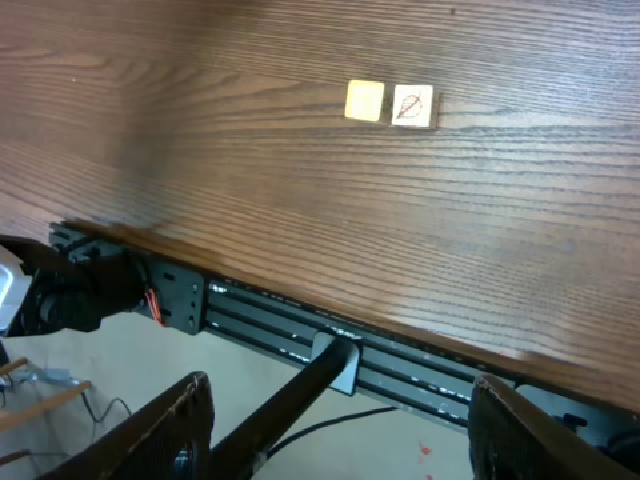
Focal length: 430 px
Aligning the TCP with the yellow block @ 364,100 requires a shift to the right.
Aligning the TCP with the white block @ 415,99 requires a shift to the right.
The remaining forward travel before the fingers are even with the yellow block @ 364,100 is 28.9 centimeters.
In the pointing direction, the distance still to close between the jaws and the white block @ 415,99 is 27.3 centimeters.
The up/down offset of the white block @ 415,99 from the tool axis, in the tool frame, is 3.1 centimeters up.
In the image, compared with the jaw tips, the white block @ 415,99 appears higher.
